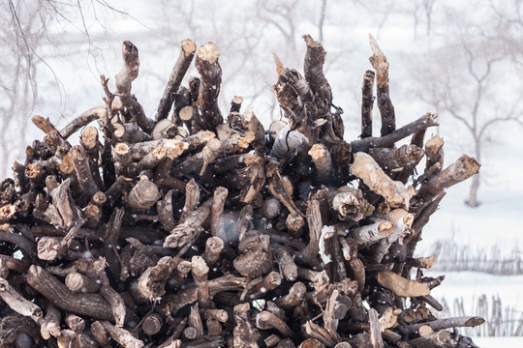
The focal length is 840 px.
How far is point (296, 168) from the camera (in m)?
3.565
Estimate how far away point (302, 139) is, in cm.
345.1
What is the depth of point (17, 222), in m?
3.401
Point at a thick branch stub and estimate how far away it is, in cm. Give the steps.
Location: (383, 88)
Endpoints: (371, 35), (389, 132)
Apparent size = √((389 - 371)² + (132 - 35)²) = 99 px
Real size ≈ 42.9 cm
Distance from the camera = focal length · real size / apparent size = 840 · 42.9 / 99 = 364.0 cm
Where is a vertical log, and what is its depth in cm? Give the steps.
Location: (209, 84)
Endpoints: (207, 43), (211, 129)
Apparent size = √((211 - 207)² + (129 - 43)²) = 86 px
Real size ≈ 35.3 cm
Distance from the camera = focal length · real size / apparent size = 840 · 35.3 / 86 = 344.8 cm
